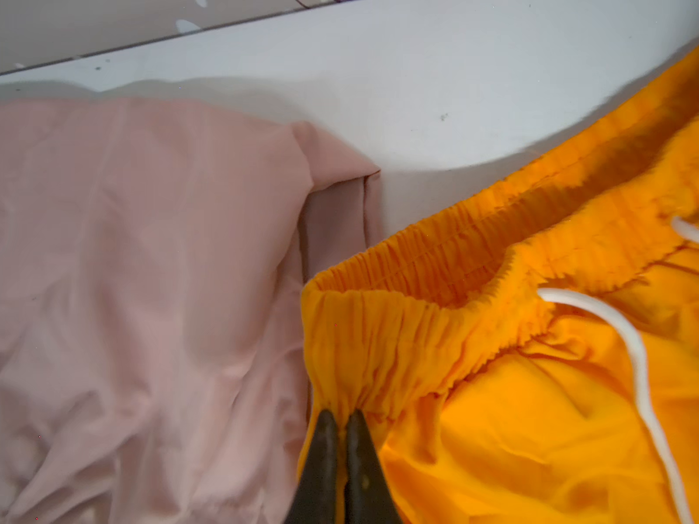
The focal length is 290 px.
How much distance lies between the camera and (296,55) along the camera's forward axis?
193mm

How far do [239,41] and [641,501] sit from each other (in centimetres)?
34.1

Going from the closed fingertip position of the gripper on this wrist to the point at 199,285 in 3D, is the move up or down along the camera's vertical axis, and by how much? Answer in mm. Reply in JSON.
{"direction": "up", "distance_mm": 38}

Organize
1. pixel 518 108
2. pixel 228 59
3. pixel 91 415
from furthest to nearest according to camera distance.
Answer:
pixel 228 59, pixel 518 108, pixel 91 415

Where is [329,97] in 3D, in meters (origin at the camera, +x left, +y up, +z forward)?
(0.013, 0.100, 0.189)

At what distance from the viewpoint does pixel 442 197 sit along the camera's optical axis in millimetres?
178

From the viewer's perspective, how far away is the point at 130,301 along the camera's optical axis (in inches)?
6.11

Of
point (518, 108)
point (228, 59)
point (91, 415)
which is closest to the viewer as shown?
point (91, 415)

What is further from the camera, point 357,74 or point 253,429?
point 357,74

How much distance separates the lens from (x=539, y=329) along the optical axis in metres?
0.157

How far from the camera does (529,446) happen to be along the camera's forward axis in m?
0.157

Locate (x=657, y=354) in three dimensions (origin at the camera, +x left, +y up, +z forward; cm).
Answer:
(-15.2, -4.3, 15.3)

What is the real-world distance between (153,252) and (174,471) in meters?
0.109

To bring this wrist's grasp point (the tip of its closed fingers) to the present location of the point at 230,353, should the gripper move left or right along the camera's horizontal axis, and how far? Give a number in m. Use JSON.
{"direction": "left", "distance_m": 0.057}

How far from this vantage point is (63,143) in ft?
0.567

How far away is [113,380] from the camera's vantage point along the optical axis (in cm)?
15.2

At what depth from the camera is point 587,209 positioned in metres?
0.152

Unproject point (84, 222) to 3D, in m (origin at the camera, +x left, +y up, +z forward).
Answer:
(0.156, 0.022, 0.167)

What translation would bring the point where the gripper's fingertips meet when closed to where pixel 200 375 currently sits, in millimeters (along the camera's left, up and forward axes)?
(71, -4, 52)

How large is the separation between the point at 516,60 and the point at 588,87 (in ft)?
0.138

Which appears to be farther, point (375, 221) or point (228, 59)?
point (228, 59)

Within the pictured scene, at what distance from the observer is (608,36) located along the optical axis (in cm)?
17.3

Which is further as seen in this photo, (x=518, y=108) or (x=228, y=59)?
(x=228, y=59)

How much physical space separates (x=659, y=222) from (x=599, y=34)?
4.18 inches

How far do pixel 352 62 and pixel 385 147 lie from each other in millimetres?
58

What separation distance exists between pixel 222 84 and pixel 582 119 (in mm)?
225

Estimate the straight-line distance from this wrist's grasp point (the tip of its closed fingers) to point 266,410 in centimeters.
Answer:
9.0
